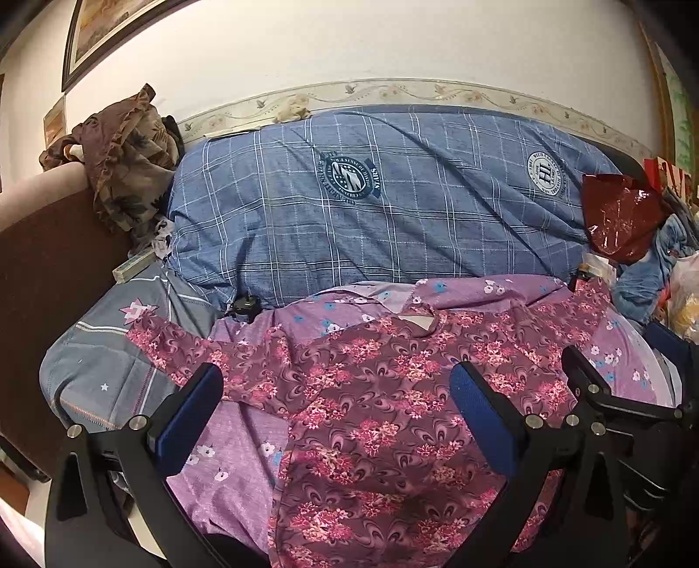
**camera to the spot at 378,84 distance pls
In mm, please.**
676 millimeters

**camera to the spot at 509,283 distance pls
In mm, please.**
527 millimeters

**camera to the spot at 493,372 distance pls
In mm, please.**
372 millimeters

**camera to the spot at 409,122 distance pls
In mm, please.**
557 millimeters

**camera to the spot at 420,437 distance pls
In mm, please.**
309 millimeters

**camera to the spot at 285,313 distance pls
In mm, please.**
614 millimeters

